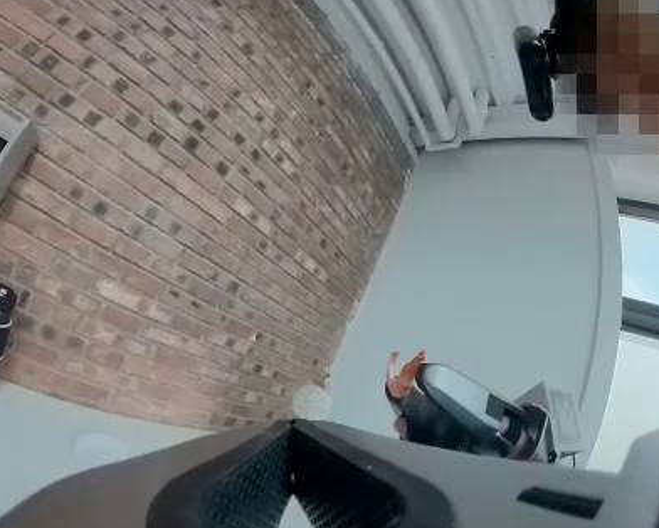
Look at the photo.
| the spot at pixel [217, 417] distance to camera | 77.0 cm |
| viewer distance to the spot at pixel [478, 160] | 153.2 cm |
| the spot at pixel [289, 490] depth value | 8.6 cm |
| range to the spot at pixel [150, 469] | 4.8 cm |
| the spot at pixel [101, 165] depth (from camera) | 46.8 cm |
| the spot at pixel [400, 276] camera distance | 134.5 cm |
